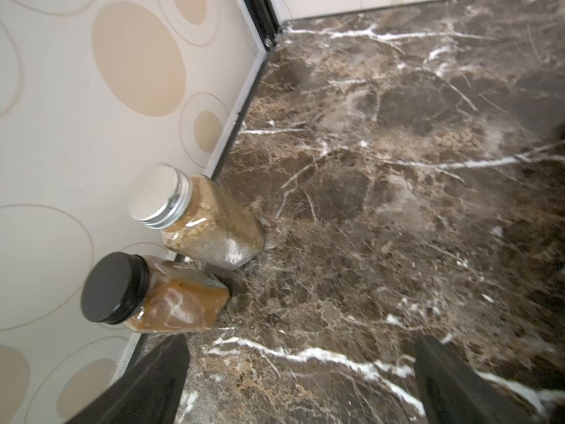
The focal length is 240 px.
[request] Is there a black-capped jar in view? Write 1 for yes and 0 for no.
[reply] 1
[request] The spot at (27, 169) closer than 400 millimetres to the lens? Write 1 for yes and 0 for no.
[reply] 1
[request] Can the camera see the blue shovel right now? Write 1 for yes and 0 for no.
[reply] 0
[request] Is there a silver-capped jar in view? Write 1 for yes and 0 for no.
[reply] 1
